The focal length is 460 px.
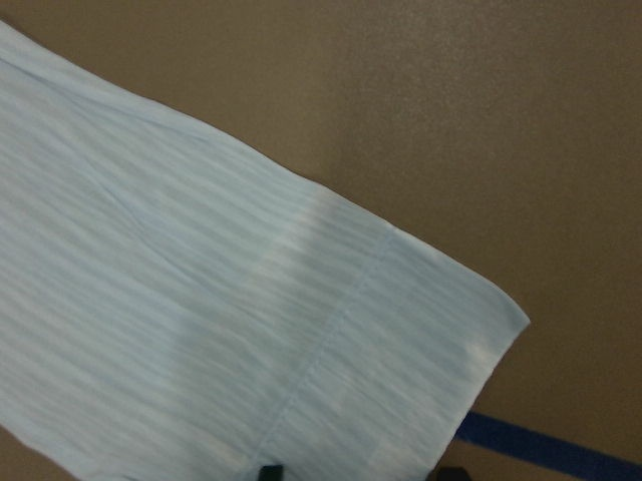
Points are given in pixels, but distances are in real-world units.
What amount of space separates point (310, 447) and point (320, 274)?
2.18 inches

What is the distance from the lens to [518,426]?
0.147m

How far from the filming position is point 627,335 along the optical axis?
14.7 centimetres

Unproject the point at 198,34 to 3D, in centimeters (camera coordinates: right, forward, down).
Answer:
(-4.2, 15.8, -7.0)

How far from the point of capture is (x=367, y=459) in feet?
0.483

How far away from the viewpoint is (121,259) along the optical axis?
0.157 metres

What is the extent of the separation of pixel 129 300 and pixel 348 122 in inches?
3.70

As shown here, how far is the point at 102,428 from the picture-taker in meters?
0.155

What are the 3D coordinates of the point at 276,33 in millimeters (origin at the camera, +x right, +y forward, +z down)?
(-16, 157, -70)

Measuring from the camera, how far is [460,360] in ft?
0.494

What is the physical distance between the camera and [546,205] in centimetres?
15.0

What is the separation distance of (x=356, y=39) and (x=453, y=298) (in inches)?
3.62

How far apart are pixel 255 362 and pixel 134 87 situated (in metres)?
0.102

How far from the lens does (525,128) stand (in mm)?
152

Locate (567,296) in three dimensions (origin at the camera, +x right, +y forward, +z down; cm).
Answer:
(7.8, 14.8, 1.8)

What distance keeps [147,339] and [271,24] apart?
0.114 m

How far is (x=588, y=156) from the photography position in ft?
0.493

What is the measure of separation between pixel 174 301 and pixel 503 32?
0.463 feet
